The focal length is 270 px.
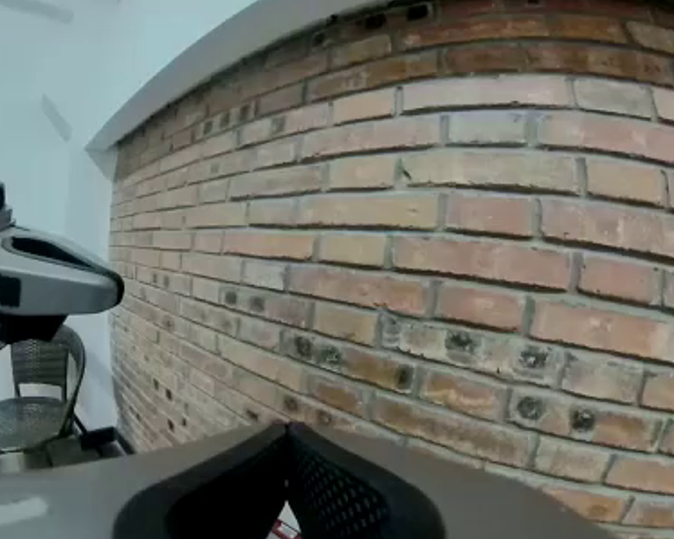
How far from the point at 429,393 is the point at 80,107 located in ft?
5.133

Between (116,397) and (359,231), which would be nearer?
(359,231)

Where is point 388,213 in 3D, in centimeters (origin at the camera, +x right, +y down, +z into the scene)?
(7.6, -8.2, 40.1)

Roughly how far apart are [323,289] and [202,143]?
514 mm

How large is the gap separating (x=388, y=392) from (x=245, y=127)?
59.1 centimetres

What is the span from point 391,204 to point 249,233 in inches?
11.33

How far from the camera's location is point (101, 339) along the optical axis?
93.5 cm

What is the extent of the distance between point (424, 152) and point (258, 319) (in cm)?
41.0

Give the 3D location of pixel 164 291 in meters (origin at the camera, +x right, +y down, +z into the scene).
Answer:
(-0.498, 0.058, 0.689)

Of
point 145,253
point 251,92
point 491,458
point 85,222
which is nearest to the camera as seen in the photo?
point 491,458

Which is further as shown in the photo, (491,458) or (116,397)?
(116,397)

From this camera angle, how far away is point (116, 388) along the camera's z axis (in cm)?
93.7

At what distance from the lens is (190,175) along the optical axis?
25.30 inches

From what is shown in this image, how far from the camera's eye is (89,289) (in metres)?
0.123

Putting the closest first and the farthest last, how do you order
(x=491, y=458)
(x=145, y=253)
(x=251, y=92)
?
(x=491, y=458) → (x=251, y=92) → (x=145, y=253)

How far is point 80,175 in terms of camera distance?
83.1cm

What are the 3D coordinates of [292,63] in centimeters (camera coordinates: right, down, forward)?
(-7.6, -42.4, 48.8)

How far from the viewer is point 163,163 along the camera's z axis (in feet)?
2.366

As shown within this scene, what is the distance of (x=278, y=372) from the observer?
0.486 meters

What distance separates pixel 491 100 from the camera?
33.2 centimetres

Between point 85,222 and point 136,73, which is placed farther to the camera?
point 85,222

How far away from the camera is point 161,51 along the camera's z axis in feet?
1.581

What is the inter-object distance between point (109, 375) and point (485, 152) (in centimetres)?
155.8
